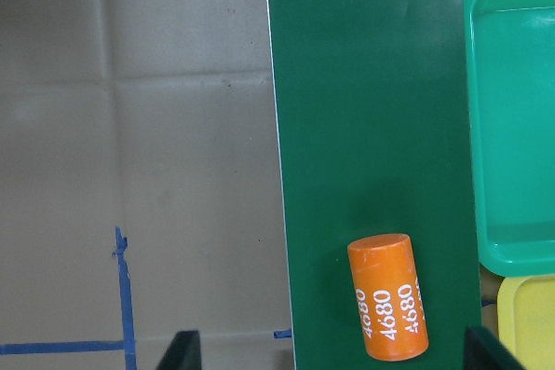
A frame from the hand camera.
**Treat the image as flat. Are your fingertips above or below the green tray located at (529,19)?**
Below.

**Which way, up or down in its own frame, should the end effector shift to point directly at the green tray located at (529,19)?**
Up.

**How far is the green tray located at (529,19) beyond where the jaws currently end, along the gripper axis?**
0.252 meters.

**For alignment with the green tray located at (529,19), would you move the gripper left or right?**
Right.

